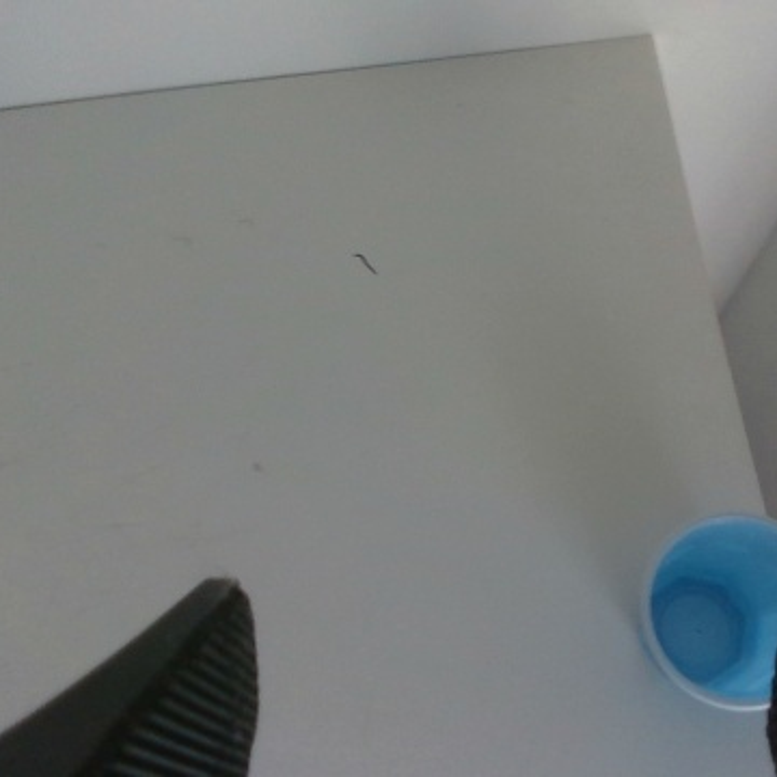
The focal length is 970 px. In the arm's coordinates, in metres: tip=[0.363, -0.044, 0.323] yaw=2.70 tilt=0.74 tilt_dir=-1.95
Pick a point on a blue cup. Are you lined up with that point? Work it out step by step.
Blue cup: at (732, 562)
Where the gripper would land if lowered vertically: (519, 744)
Error right in the picture ≈ 0.089 m
Error up in the picture ≈ 0.071 m
Picture right, in the arm's axes = (cos(yaw), sin(yaw)) = (cos(2.70), sin(2.70)) = (-0.904, 0.427)
Picture up, in the arm's axes = (-sin(yaw), cos(yaw)) = (-0.427, -0.904)
Move = error right × picture right + error up × picture up = 0.089 × (-0.904, 0.427) + 0.071 × (-0.427, -0.904) = (-0.111, -0.026) m
Goal = tip + move = (0.363, -0.044) + (-0.111, -0.026) = (0.252, -0.070) m
Length of the move = √((-0.111)² + (-0.026)²) = 0.114 m
Lined up (within 0.02 m)? 0.114 ≥ 0.02, so no
